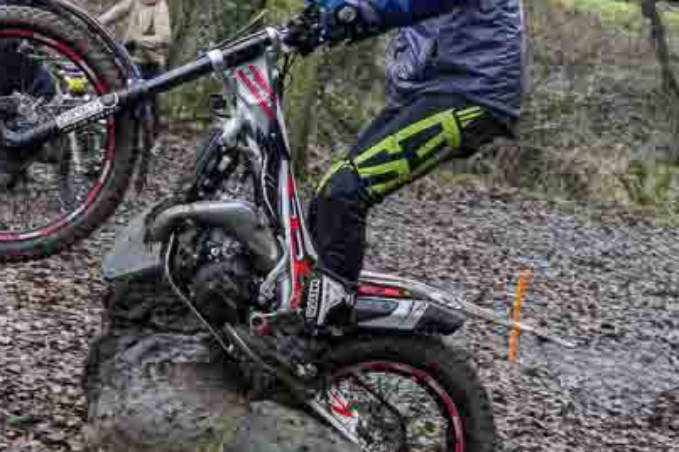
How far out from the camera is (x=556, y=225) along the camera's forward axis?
699 inches

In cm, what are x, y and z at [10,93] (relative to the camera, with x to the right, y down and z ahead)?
(-129, -52, 484)

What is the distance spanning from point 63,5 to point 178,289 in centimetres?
136

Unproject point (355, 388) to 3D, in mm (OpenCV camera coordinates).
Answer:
(61, 608, 4696)

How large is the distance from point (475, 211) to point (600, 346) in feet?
23.5

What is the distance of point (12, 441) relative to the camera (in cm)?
555

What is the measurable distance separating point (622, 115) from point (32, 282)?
17.6 metres

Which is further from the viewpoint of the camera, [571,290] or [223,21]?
[223,21]

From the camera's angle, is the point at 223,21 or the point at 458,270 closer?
the point at 458,270

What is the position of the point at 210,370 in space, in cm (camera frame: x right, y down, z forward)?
(-48, 54, 468)

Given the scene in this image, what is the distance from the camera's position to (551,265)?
14527 mm

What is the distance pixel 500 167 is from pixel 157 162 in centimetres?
792

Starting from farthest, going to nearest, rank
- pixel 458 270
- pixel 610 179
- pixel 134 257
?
pixel 610 179 → pixel 458 270 → pixel 134 257

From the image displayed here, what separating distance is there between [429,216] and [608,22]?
1218 centimetres

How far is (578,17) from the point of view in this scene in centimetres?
2651

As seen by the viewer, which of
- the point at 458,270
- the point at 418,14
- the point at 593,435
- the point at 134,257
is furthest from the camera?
the point at 458,270

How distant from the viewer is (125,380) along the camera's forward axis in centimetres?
473

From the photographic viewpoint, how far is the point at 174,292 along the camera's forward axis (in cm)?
470

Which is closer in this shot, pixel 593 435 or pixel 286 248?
pixel 286 248

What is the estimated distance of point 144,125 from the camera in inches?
194

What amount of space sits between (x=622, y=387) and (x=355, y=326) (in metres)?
4.93

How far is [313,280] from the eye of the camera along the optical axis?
14.4 feet

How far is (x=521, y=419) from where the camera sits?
748cm
